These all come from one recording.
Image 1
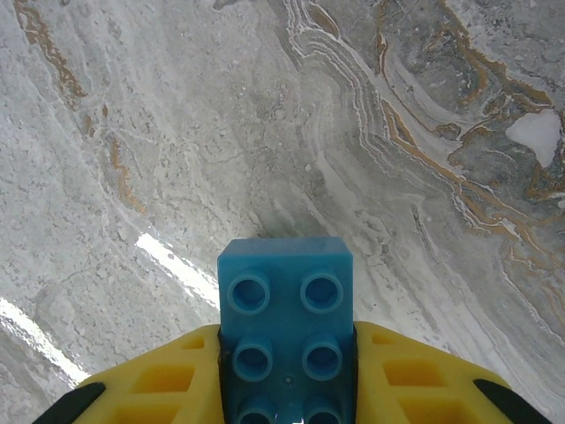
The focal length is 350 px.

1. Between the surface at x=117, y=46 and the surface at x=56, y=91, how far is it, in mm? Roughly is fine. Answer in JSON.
{"answer_mm": 33}
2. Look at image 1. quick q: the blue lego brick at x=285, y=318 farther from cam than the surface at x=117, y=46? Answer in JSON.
{"answer": false}
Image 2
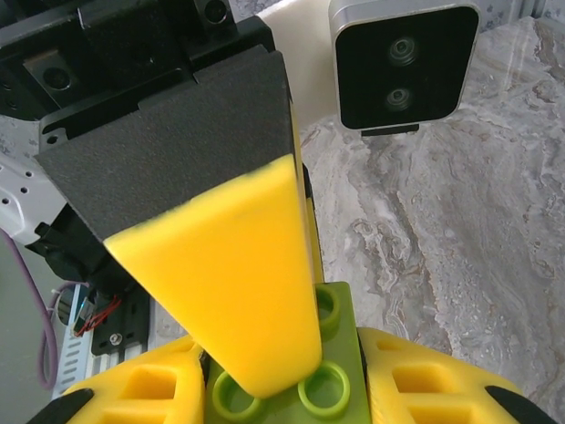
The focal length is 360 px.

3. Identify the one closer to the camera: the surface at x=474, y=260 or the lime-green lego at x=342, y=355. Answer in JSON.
{"answer": "lime-green lego at x=342, y=355"}
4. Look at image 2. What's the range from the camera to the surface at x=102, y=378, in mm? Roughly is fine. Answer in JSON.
{"answer_mm": 68}
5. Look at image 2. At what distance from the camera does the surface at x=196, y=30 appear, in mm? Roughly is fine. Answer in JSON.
{"answer_mm": 95}
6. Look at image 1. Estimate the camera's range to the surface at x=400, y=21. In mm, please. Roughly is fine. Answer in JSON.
{"answer_mm": 131}
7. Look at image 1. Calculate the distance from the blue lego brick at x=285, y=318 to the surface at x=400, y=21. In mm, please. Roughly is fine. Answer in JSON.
{"answer_mm": 118}
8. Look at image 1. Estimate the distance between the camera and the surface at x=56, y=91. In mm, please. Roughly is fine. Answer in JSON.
{"answer_mm": 145}
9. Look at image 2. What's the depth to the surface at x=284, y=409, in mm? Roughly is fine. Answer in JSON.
{"answer_mm": 67}
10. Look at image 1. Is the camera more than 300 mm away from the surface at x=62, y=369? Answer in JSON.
{"answer": false}
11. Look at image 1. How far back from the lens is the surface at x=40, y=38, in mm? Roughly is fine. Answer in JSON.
{"answer_mm": 143}
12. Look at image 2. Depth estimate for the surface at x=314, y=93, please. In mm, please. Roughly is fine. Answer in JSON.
{"answer_mm": 140}
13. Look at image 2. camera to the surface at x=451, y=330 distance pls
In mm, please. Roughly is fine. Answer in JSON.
{"answer_mm": 340}
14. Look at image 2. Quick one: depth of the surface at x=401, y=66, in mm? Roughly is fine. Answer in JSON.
{"answer_mm": 116}
